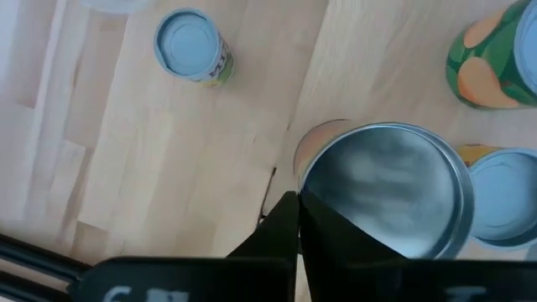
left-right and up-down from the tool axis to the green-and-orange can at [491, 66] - right 11.3 cm / up 5.0 cm
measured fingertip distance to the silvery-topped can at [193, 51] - 21.2 cm
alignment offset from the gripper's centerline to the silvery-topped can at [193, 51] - left 8.6 cm / up 5.9 cm
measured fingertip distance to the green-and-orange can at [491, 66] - 13.9 cm
